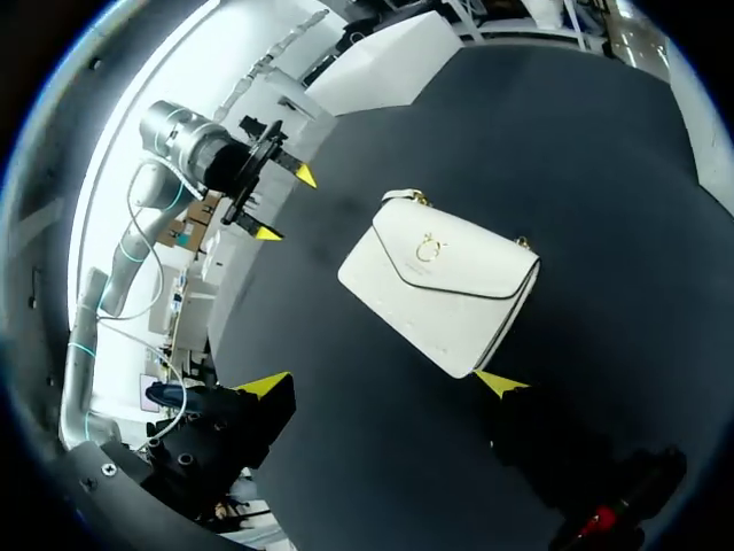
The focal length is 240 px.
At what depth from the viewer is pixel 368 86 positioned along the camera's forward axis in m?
0.421

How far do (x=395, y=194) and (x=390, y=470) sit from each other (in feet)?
1.202

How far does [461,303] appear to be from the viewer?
203 millimetres

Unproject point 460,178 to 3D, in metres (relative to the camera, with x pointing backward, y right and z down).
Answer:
(-0.303, 0.113, -0.149)

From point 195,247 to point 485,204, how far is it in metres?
2.701

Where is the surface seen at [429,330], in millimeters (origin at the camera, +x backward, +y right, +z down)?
(-214, 45, 41)

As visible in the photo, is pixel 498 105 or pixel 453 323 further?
pixel 498 105

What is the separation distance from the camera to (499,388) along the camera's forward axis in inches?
3.05

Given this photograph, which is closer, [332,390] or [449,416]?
[449,416]

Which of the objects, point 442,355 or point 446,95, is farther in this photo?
point 446,95

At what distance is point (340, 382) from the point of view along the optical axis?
329mm

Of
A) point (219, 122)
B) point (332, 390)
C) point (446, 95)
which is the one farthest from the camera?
point (219, 122)

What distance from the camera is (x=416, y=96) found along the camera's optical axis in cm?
42.8

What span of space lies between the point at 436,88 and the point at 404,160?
23.1 cm

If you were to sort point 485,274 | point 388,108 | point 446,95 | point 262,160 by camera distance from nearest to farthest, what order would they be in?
point 485,274
point 262,160
point 446,95
point 388,108

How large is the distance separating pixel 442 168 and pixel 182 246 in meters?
2.595

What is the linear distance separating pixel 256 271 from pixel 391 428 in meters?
0.557

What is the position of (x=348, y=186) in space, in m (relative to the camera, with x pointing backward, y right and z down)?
(-0.462, -0.064, -0.199)

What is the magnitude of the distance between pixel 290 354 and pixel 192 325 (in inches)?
127.38

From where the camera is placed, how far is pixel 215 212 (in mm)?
2045

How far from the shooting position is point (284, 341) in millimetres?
441

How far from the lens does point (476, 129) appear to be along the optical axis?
0.308 meters

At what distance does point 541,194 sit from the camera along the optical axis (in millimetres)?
226
